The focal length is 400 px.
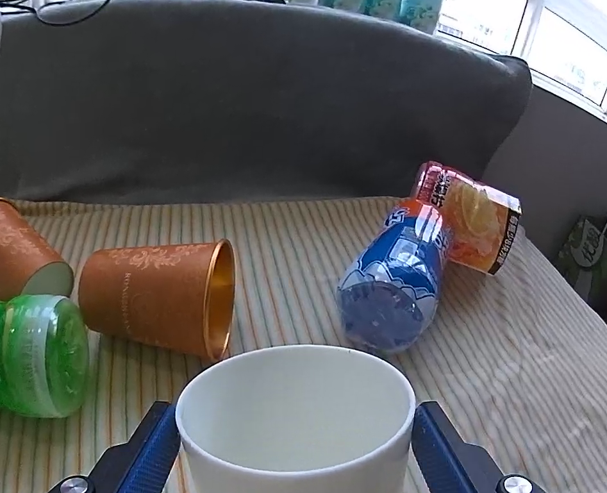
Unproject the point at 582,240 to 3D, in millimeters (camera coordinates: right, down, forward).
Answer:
(540, -32, 627)

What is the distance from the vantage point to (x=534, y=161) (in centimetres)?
53.7

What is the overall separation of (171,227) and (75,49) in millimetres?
208

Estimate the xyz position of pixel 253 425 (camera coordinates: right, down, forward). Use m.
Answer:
(-0.018, 0.065, 0.133)

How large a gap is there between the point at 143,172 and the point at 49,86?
0.471ft

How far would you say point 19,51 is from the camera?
27.6 centimetres

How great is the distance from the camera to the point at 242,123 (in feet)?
1.324

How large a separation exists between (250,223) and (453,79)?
0.303m

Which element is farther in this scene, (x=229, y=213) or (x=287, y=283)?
(x=229, y=213)

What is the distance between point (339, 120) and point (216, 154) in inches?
5.55

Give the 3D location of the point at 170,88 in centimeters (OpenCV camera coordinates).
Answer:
(-13.0, -16.2, 35.8)

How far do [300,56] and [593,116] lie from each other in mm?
507

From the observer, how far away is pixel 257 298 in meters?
0.288

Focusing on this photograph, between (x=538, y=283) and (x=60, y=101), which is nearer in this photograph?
(x=60, y=101)

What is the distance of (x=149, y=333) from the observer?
20.4cm

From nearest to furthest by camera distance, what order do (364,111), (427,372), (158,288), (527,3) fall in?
(158,288), (427,372), (364,111), (527,3)

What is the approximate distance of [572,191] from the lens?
0.598 meters

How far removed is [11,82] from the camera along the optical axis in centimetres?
28.9

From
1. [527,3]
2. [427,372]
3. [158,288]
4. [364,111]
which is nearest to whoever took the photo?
[158,288]

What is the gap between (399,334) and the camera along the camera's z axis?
9.47 inches

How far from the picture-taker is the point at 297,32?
14.24 inches

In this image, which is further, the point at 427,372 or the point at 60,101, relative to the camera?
the point at 60,101

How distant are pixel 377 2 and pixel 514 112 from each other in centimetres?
26.9
